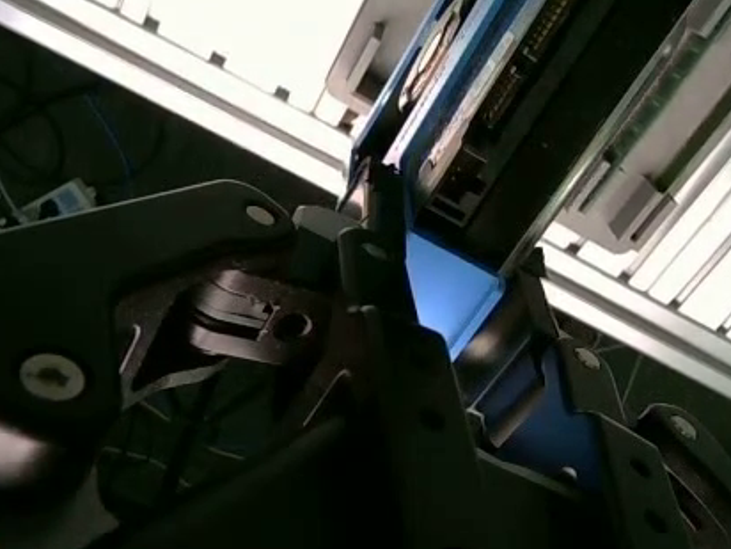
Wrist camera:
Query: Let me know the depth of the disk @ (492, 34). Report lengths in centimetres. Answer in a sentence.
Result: Seen from the camera, the disk @ (492, 34) lies at a depth of 13.7 cm.
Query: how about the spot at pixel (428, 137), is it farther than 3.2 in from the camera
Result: yes
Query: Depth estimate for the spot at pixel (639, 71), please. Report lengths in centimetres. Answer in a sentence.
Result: Looking through the camera, the spot at pixel (639, 71) is about 12.7 cm away.
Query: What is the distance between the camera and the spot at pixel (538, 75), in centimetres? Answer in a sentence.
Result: The estimated depth of the spot at pixel (538, 75) from the camera is 13.0 cm.
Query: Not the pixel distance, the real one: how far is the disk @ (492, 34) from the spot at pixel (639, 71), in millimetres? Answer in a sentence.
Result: The distance from the disk @ (492, 34) to the spot at pixel (639, 71) is 29 mm.
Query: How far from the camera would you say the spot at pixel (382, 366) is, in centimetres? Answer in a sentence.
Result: In camera coordinates, the spot at pixel (382, 366) has a depth of 8.7 cm.
